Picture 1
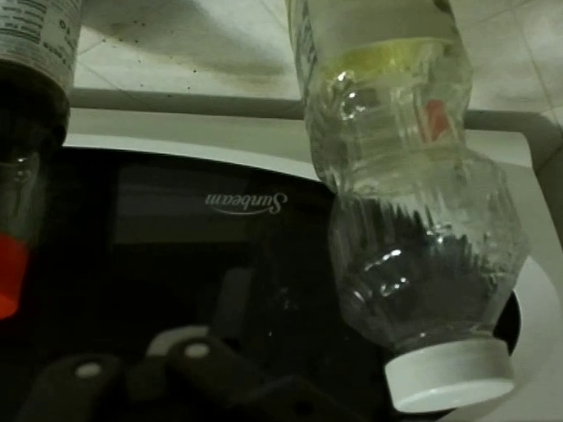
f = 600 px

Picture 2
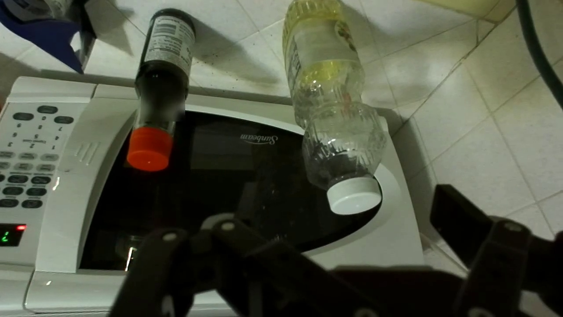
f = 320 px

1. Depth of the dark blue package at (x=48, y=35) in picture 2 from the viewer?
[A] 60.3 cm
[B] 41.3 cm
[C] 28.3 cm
C
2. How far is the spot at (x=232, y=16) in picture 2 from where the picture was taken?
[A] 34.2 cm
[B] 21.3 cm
A
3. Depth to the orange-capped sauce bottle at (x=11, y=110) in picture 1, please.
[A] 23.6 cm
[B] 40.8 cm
A
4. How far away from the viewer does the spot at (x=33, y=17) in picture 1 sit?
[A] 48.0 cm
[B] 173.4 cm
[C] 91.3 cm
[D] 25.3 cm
D
